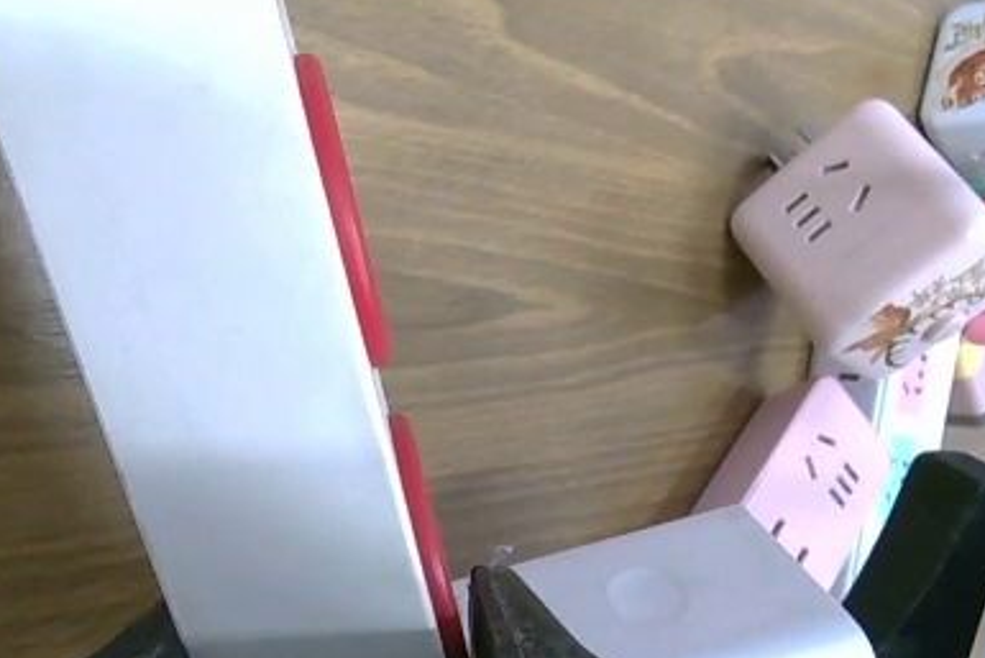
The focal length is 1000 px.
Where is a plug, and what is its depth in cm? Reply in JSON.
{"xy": [873, 239], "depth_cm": 28.4}
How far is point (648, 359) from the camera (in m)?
0.298
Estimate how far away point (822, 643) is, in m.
0.151
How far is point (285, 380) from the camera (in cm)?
10.2
